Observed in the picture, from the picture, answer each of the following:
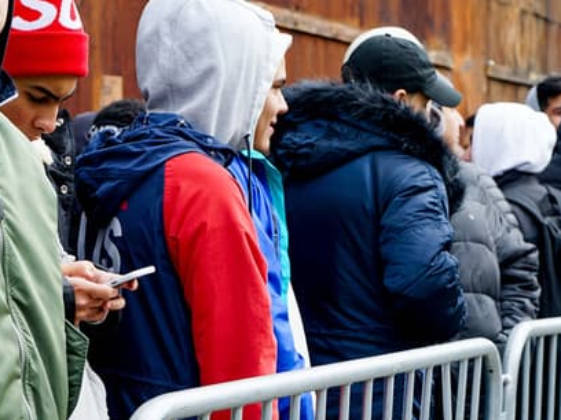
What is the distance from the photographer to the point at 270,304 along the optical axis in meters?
3.43

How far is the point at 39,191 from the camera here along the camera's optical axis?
3050 millimetres

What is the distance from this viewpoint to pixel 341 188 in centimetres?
440

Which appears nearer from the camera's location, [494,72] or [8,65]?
[8,65]

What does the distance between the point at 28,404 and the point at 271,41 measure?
1.29 metres

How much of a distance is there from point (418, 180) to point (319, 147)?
0.99 ft

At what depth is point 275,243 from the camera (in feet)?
12.5

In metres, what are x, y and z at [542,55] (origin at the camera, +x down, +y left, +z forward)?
(-1.38, -2.33, 13.91)

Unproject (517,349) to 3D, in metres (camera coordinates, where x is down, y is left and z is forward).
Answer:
(0.40, -0.68, 4.42)

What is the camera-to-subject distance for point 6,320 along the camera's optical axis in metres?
2.76

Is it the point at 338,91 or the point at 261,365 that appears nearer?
the point at 261,365

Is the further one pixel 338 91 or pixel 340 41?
pixel 340 41

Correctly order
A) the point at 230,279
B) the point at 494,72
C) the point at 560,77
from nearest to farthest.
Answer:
the point at 230,279 < the point at 560,77 < the point at 494,72

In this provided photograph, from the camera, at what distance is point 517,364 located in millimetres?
4405

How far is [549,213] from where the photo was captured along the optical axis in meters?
5.81

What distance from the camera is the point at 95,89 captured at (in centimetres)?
772

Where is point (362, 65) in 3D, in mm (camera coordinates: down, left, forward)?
(-485, -274, 5225)

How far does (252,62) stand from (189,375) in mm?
795

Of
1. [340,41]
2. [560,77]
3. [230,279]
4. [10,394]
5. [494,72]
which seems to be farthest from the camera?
[494,72]

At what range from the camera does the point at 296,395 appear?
323 centimetres

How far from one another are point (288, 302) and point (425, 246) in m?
0.63

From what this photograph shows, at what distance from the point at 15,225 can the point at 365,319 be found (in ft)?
5.54

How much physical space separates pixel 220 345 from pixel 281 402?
0.20 m
